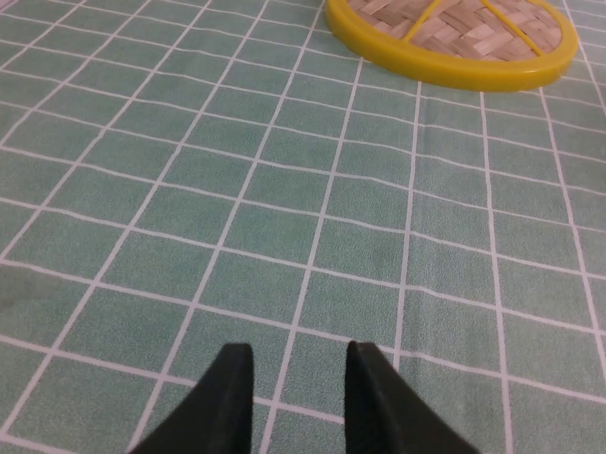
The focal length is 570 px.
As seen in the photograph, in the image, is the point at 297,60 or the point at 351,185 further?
the point at 297,60

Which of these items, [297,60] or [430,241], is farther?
[297,60]

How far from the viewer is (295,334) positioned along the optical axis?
264mm

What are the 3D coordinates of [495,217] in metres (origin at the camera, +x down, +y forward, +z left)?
(-0.005, 0.351, -0.116)

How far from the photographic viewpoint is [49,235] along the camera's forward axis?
0.940ft

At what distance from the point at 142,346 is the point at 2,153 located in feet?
0.54

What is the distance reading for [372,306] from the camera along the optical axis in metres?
0.28

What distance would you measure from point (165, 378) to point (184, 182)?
0.13 metres

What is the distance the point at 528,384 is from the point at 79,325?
8.04 inches

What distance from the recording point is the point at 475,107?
1.473ft

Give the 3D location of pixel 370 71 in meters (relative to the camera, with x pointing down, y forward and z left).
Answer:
(-0.126, 0.468, -0.054)

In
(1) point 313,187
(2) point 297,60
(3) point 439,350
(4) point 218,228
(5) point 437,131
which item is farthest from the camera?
(2) point 297,60

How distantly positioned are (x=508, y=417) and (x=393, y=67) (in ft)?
0.99

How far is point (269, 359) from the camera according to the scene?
0.25m

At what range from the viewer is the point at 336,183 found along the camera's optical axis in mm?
353

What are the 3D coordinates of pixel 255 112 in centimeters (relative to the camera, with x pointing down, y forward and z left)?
(-8.0, 40.0, 3.3)

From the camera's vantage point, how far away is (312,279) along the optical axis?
0.29m

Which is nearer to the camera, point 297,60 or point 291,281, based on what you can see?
point 291,281

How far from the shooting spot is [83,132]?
35.3 centimetres

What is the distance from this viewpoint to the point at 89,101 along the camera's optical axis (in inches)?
14.96

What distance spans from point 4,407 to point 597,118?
0.45 metres

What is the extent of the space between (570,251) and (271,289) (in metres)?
0.18

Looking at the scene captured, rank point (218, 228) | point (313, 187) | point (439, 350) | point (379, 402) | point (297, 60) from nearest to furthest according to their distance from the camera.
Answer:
point (379, 402)
point (439, 350)
point (218, 228)
point (313, 187)
point (297, 60)
